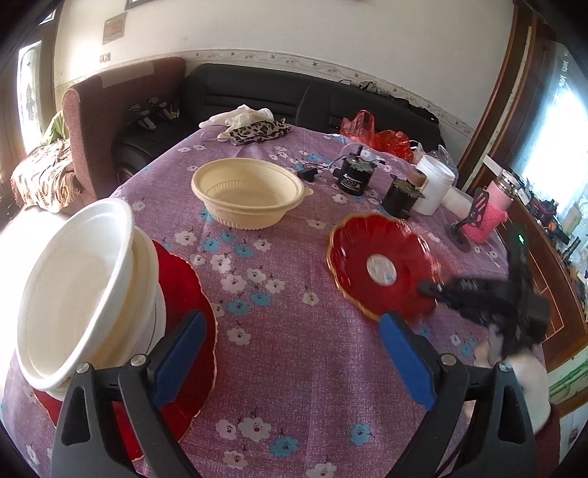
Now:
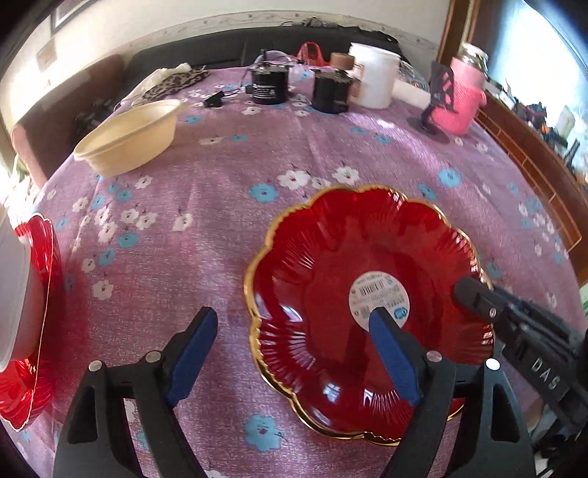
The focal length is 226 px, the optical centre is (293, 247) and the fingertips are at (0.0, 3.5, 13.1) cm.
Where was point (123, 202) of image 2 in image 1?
[245, 258]
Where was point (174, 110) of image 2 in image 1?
[302, 193]
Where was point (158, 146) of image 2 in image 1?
[278, 218]
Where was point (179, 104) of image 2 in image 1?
[300, 185]
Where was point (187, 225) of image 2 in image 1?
[315, 302]
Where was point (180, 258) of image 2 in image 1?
[311, 325]
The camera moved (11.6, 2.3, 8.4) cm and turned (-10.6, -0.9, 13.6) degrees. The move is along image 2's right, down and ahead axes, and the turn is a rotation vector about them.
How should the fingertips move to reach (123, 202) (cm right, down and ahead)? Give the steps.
Same point in image 1: (245, 258)
Lens distortion: too large to triangulate
Depth by eye ≈ 17.5 cm
Right of the camera ≈ -16.9 cm
Down from the camera ≈ -4.5 cm
From the fingertips = (right, down, depth) - fingertips = (-16.9, -4.5, 17.5) - (0.0, 3.5, 13.1) = (-16.9, -8.0, 4.4) cm
If I closed now, would that point be between the fingertips? no
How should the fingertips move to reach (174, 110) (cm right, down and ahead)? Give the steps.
Same point in image 1: (302, 193)
Lens distortion: too large to triangulate
Depth by eye ≈ 17.6 cm
Right of the camera ≈ -12.2 cm
Down from the camera ≈ -14.1 cm
From the fingertips = (right, down, depth) - fingertips = (-12.2, -14.1, 17.6) - (0.0, 3.5, 13.1) = (-12.2, -17.6, 4.5) cm
If I closed now, would that point be between the fingertips? no
